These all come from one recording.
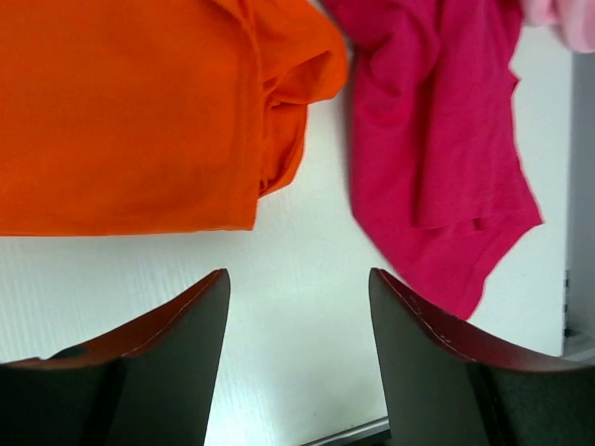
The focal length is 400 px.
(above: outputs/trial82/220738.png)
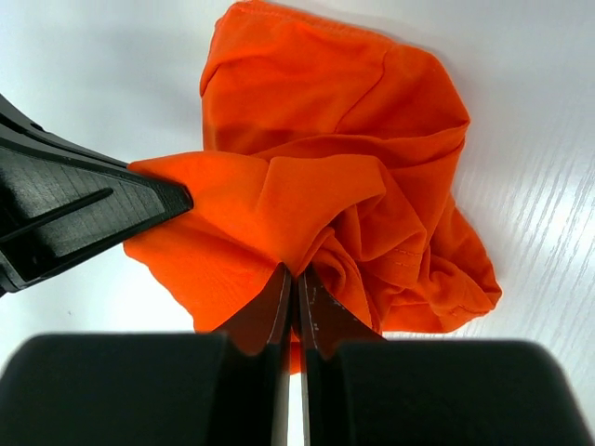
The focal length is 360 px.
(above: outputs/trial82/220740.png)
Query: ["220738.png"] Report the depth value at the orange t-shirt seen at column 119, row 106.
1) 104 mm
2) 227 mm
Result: 2
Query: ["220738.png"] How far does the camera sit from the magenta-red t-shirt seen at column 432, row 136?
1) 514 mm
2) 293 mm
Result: 2
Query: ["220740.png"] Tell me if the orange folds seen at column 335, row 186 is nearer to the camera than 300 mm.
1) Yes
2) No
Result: 1
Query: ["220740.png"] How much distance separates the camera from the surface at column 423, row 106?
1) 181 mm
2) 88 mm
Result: 1
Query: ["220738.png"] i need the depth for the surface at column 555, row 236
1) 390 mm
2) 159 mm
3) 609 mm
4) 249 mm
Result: 1
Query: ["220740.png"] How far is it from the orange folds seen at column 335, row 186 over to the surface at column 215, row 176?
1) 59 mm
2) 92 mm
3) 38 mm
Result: 1
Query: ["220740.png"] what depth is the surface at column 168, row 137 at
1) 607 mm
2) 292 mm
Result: 2
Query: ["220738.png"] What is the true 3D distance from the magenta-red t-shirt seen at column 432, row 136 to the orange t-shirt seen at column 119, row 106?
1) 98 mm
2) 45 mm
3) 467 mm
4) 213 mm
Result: 4
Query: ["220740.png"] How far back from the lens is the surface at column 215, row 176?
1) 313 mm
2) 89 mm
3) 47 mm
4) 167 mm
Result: 4
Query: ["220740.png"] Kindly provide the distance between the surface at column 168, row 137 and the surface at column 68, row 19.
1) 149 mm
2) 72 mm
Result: 1
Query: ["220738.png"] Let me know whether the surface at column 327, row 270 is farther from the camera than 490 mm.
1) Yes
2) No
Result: 2
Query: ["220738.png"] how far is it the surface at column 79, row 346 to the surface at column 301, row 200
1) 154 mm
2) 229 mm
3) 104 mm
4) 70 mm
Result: 2
